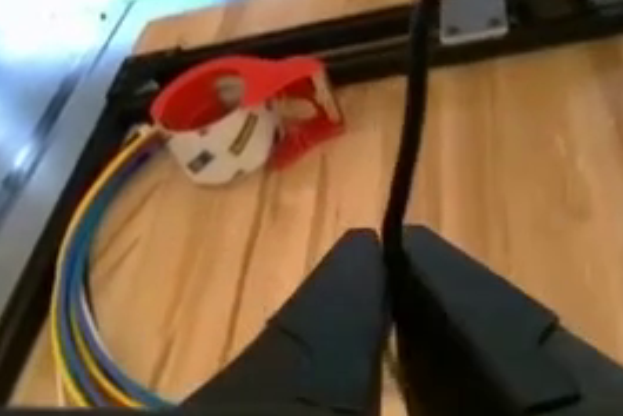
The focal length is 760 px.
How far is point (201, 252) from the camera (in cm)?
51.7
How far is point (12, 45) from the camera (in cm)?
305.9
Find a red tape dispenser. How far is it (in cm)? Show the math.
Location: (245, 111)
Edges: (167, 140), (328, 86)
Apparent size = sqrt((328 - 167)^2 + (140 - 86)^2) = 170 px
True size ≈ 12.1 cm
Depth = focal length * true size / apparent size = 760 * 12.1 / 170 = 54.1 cm
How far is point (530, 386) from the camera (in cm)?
6.1
